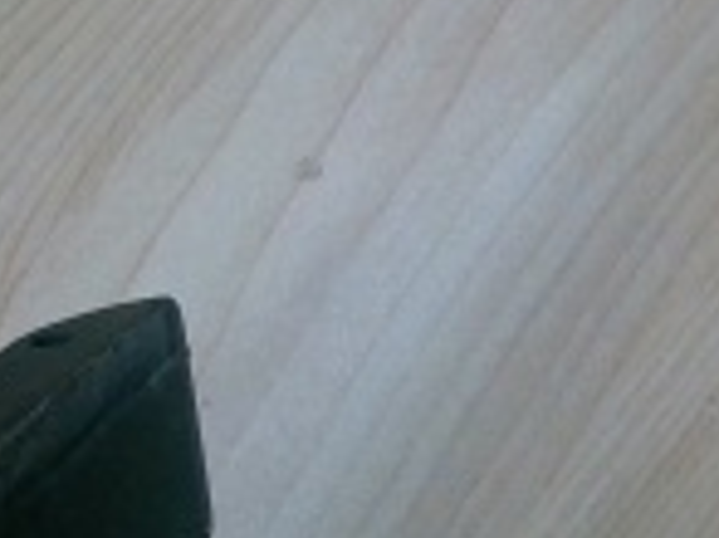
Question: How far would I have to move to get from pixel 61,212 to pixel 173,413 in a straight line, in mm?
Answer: About 99 millimeters.

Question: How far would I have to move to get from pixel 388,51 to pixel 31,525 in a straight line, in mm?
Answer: About 128 millimeters.

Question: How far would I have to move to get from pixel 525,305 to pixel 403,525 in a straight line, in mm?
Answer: About 38 millimeters.

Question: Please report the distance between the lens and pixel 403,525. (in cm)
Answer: It's roughly 14.9 centimeters from the lens.

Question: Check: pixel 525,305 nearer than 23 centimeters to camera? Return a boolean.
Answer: true

